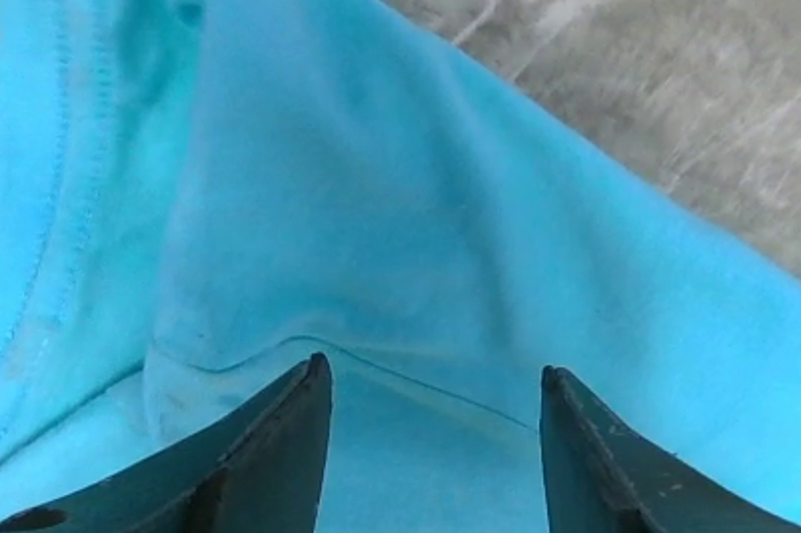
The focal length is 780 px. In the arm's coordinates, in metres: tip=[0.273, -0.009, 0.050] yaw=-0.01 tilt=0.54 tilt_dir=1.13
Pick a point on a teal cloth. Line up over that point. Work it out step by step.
Teal cloth: at (248, 172)
Spot straight below the gripper: (405, 312)
Offset right in the picture ≈ -0.031 m
Offset up in the picture ≈ 0.036 m
Picture right, in the arm's axes = (cos(yaw), sin(yaw)) = (cos(-0.01), sin(-0.01)) = (1.000, -0.010)
Picture up, in the arm's axes = (-sin(yaw), cos(yaw)) = (0.010, 1.000)
Move = offset right · picture right + offset up · picture up = -0.031 · (1.000, -0.010) + 0.036 · (0.010, 1.000) = (-0.031, 0.036) m
Target = tip + move = (0.273, -0.009) + (-0.031, 0.036) = (0.242, 0.027) m
Distance to move = √((-0.031)² + 0.036²) = 0.048 m
Lined up already (within 0.02 m)? 0.048 ≥ 0.02, so no
